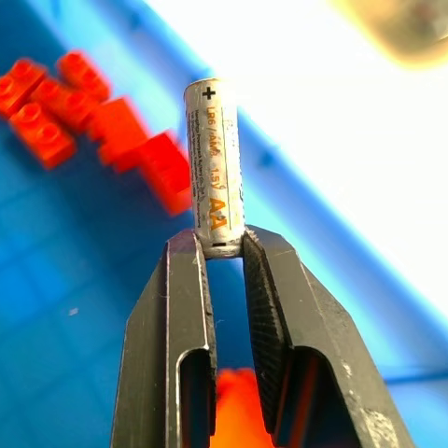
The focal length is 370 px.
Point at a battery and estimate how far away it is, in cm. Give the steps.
Location: (216, 167)
Edge pixels: (208, 78), (222, 257)
Size in the image = √((222 - 208)² + (257 - 78)²) = 180 px
True size ≈ 4.7 cm
Distance from the camera = focal length × true size / size in the image = 370 × 4.7 / 180 = 9.7 cm
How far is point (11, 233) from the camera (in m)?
0.17
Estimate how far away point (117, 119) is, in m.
0.17
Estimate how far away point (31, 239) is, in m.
0.17
